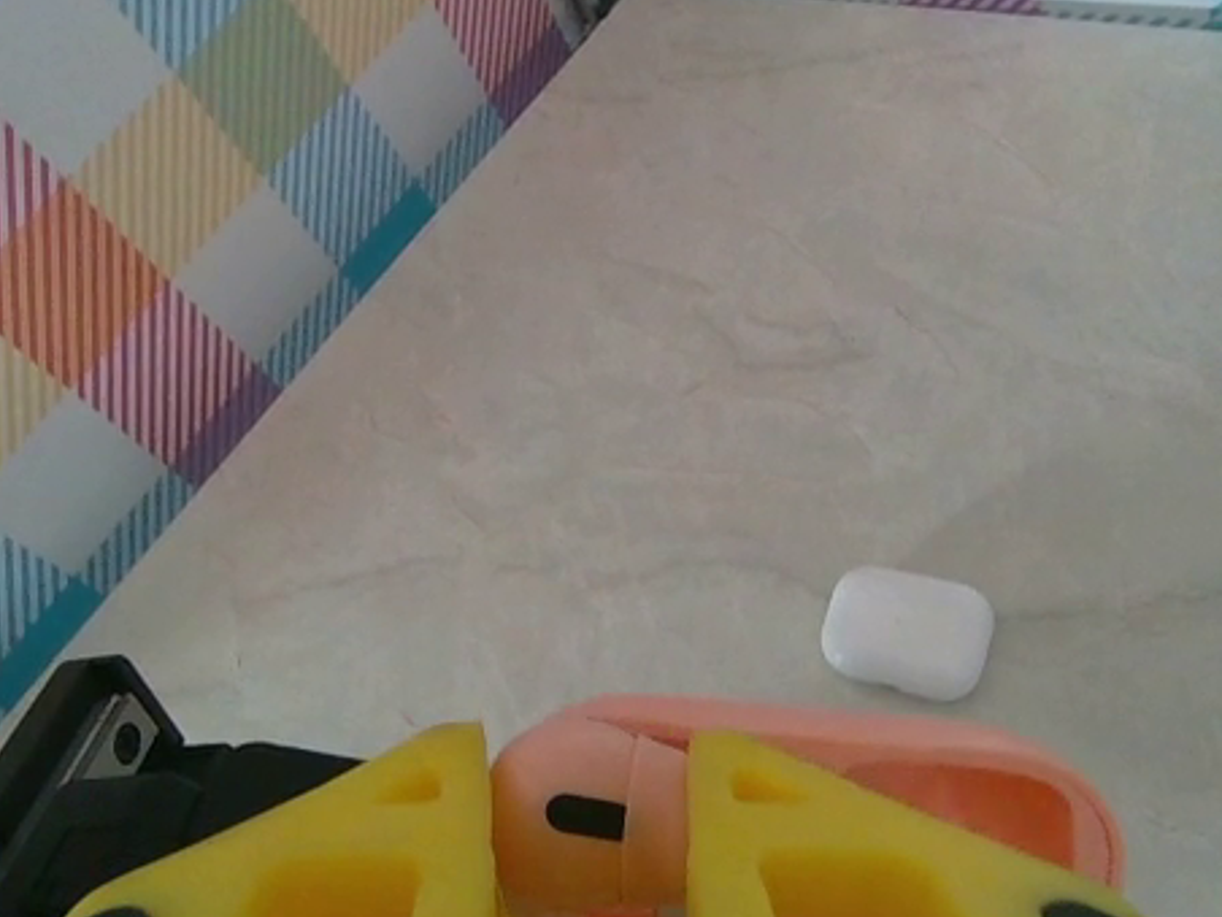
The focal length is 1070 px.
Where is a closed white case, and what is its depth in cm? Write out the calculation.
Location: (909, 634)
Endpoints: (828, 611), (987, 653)
Size in pixels = √((987 − 828)² + (653 − 611)²) = 164 px
True size ≈ 5.8 cm
Depth = focal length × true size ÷ size in pixels = 1070 × 5.8 ÷ 164 = 37.8 cm
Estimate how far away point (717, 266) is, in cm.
56.8
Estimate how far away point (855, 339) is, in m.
0.502
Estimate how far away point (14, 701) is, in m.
0.651
